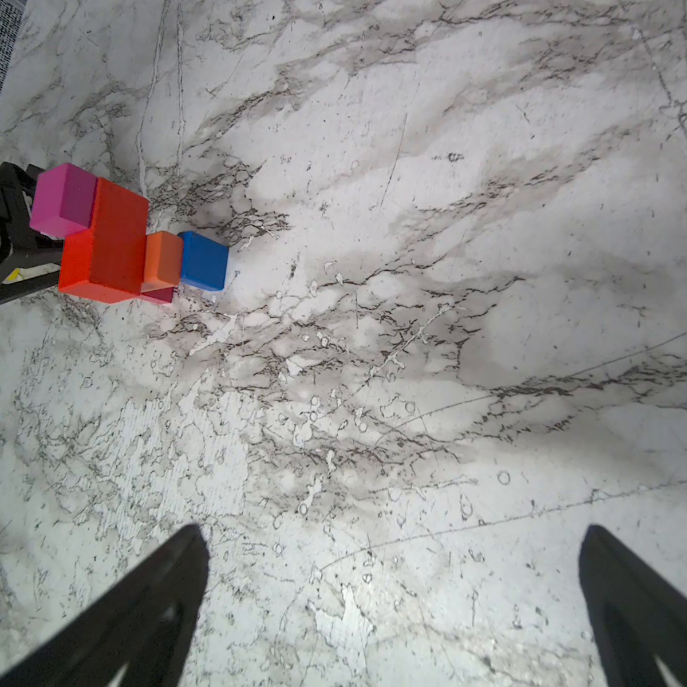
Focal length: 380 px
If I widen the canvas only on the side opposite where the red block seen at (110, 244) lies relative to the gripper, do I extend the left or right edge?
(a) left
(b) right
b
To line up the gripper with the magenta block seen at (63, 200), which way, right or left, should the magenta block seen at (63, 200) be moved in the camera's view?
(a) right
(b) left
a
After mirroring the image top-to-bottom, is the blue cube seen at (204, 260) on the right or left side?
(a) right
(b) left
b
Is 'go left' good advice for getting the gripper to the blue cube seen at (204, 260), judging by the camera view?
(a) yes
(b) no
a
